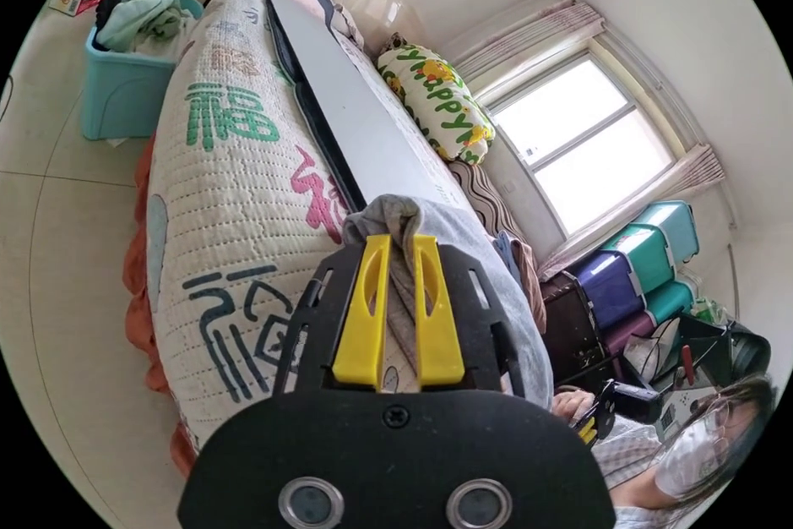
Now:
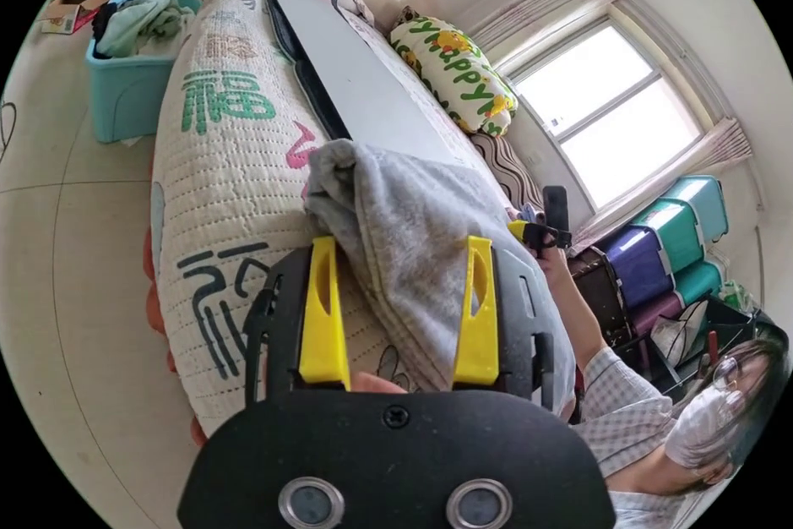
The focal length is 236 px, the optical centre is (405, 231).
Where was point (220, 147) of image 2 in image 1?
[228, 166]
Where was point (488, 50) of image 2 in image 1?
[470, 80]
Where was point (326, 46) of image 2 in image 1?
[322, 70]
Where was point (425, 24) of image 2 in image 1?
[412, 52]
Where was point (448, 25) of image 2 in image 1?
[433, 54]
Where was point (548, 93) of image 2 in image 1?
[525, 124]
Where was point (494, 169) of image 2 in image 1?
[470, 196]
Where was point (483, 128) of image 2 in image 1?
[461, 156]
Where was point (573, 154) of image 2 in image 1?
[546, 182]
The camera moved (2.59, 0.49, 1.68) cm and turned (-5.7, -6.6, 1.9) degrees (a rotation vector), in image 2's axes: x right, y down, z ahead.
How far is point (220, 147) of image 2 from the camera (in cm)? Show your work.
In image 1: (228, 166)
Lens distortion: too large to triangulate
Estimated depth: about 16.7 cm
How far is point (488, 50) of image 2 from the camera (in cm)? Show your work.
In image 1: (470, 80)
Lens distortion: too large to triangulate
Estimated depth: about 198.6 cm
